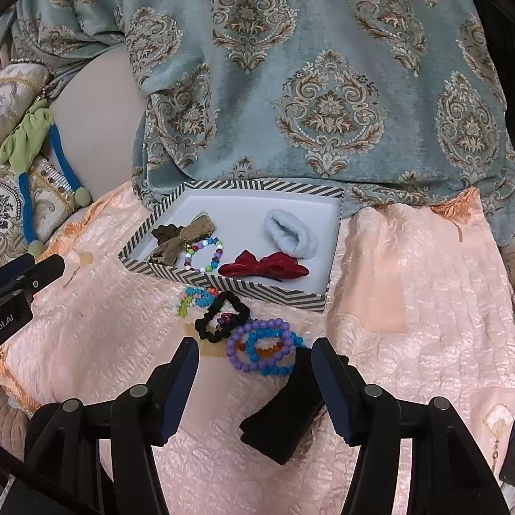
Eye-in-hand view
Operator: Were this image turned on its side counterclockwise, would the teal patterned drape be shown above or below the black scrunchie located at (x=222, y=317)?
Robot: above
Operator: When the black scrunchie located at (x=222, y=317) is spotted before the teal patterned drape during a straight side-to-side glance across the photo, toward which side, right or left, is the glance moving?
Robot: right
